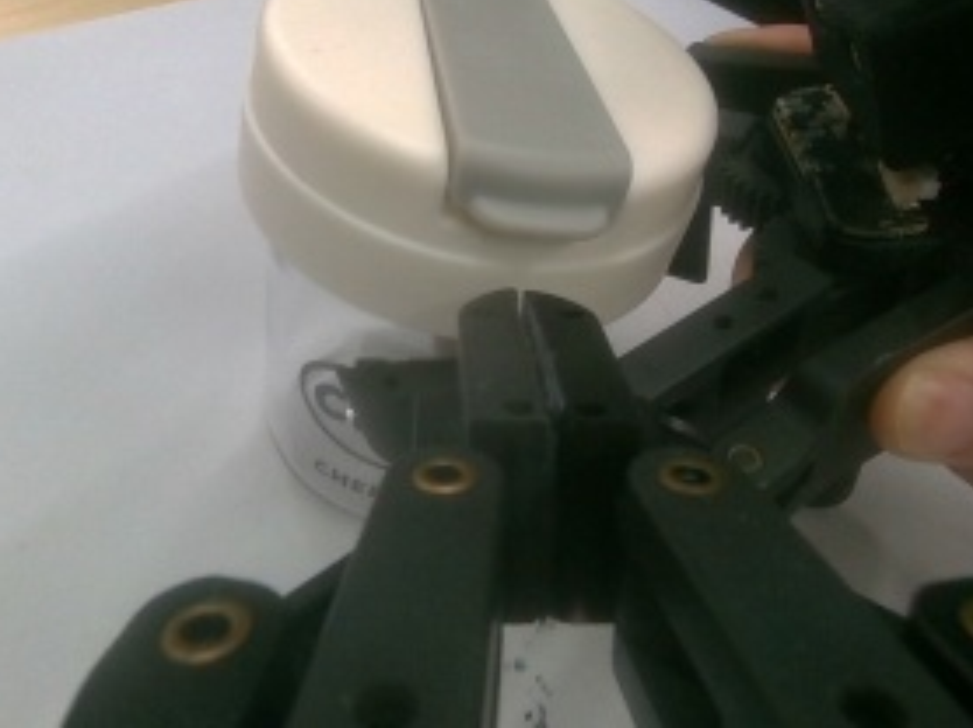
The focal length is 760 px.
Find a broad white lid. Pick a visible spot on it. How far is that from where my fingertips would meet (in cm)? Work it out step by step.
Where the fingertips would meet: at (509, 358), depth ≈ 11.4 cm
Broad white lid: at (484, 113), depth ≈ 10.8 cm
Ahead = object depth − fingertip depth = 10.8 − 11.4 = -0.6 cm
Right of the fingertips ≈ -0.4 cm
Down from the fingertips ≈ -3.5 cm
Total distance = √(ahead² + right² + down²) = √((-0.6)² + (-0.4)² + (-3.5)²) = 3.6 cm
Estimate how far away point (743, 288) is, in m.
0.127
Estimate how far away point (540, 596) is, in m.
0.081
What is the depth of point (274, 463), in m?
0.196
